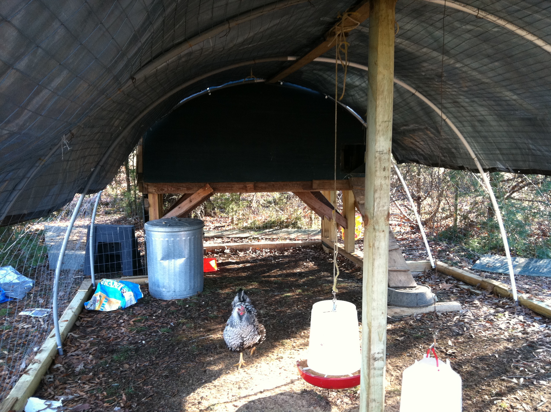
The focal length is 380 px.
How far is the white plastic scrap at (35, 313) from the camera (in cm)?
417.6
